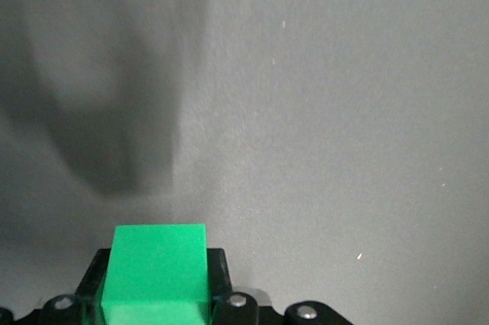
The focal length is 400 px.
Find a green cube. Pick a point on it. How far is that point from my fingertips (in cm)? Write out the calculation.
Where the fingertips would meet: at (161, 288), depth ≈ 16.4 cm
Green cube: at (154, 302), depth ≈ 12.1 cm
Ahead = object depth - fingertip depth = 12.1 - 16.4 = -4.3 cm
Right of the fingertips ≈ 0.1 cm
Down from the fingertips ≈ -1.2 cm
Straight-line distance = sqrt(ahead^2 + right^2 + down^2) = sqrt((-4.3)^2 + 0.1^2 + (-1.2)^2) = 4.5 cm
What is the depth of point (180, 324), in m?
0.126
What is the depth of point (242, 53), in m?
0.169
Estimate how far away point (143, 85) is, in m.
0.171
